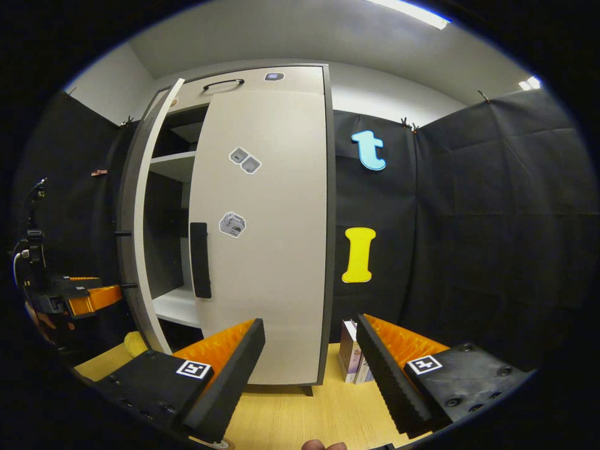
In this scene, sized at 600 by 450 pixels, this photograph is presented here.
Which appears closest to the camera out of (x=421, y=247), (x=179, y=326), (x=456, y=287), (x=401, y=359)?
(x=401, y=359)

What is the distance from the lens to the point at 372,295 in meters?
1.044

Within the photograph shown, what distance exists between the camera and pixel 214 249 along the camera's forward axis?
0.330 m

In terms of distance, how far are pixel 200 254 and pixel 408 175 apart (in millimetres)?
1194

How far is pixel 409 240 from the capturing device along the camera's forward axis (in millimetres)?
1074

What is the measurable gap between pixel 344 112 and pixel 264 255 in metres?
1.139

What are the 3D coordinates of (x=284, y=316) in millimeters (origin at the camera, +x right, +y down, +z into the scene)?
(-31, 201, 351)

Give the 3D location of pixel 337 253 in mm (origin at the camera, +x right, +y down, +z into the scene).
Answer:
(191, 166, 1005)

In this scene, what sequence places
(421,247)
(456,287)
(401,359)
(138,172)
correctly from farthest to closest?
(421,247), (456,287), (138,172), (401,359)

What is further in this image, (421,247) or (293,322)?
(421,247)

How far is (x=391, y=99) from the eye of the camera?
1169 millimetres

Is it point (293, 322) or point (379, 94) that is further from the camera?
point (379, 94)

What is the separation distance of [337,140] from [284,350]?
1.079 m

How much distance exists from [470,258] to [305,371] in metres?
0.869

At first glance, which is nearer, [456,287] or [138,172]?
[138,172]

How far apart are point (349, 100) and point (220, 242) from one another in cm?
134.1

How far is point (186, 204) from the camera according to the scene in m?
0.635

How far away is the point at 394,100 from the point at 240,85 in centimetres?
139.9

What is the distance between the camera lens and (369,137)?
1022 mm

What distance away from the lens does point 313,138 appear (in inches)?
14.13

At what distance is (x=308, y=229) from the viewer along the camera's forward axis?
0.355 meters

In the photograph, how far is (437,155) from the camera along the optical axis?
2.908 ft

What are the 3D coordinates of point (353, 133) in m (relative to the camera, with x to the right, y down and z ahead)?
(0.305, -0.603, 1.020)
